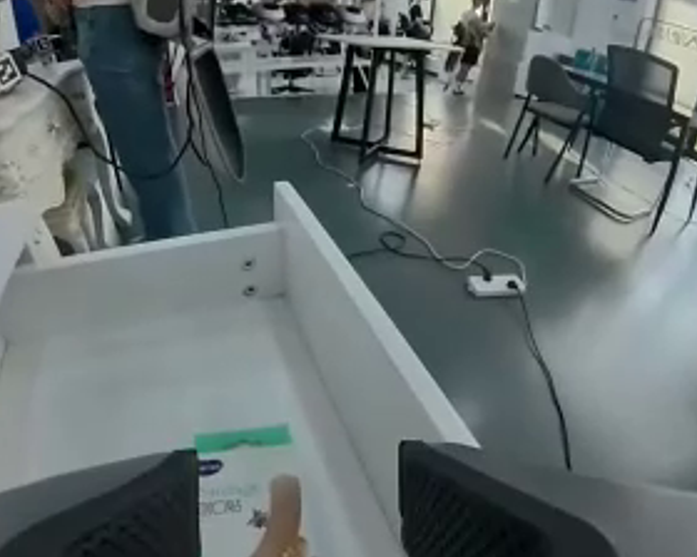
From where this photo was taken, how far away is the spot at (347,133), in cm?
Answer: I'd say 272.3 centimetres.
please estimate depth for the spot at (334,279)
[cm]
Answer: I'd say 23.7 centimetres.
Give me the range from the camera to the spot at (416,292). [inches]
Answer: Looks like 56.2 inches.
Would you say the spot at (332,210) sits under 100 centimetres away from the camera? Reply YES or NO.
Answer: NO
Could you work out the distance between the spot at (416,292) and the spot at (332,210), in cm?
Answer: Approximately 69.3 centimetres.
